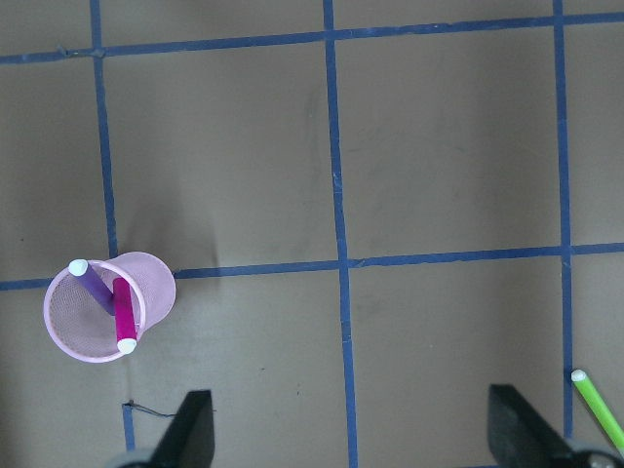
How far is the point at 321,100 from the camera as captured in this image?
471 millimetres

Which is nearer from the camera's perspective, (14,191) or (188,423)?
(188,423)

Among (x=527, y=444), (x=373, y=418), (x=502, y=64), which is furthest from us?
(x=373, y=418)

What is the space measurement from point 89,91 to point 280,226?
0.803 ft

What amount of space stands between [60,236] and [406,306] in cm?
38.1

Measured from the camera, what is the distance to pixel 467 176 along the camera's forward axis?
477 millimetres

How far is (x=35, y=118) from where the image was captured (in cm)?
47.6

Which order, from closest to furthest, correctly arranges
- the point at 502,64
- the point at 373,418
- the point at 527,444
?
the point at 527,444 → the point at 502,64 → the point at 373,418

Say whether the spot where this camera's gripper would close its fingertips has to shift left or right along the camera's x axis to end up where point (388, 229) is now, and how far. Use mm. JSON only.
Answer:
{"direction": "right", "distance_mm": 68}

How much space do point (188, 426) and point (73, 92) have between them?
460 millimetres

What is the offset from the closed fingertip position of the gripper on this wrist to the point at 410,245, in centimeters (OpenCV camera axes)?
(9.2, -4.7, 32.5)

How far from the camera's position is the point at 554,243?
48.3 cm

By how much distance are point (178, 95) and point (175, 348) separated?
10.72 inches

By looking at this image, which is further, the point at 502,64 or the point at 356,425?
the point at 356,425

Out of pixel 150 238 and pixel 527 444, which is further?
pixel 150 238

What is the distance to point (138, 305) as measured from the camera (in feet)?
1.501

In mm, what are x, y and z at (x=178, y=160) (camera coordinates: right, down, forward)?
(-142, -79, 479)

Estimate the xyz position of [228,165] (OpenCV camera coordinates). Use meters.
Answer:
(-0.089, -0.074, 0.479)

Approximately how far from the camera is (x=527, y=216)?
0.480 meters

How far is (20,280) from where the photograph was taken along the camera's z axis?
1.623 feet

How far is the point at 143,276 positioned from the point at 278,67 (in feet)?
0.815

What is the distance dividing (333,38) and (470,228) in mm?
244

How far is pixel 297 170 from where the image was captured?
1.571ft

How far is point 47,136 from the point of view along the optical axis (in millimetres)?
478

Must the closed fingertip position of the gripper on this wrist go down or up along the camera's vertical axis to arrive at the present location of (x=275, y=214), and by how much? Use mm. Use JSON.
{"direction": "up", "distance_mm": 81}

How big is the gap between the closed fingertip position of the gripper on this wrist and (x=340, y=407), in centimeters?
36.6

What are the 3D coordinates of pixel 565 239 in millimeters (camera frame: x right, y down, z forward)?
(269, 4, 482)
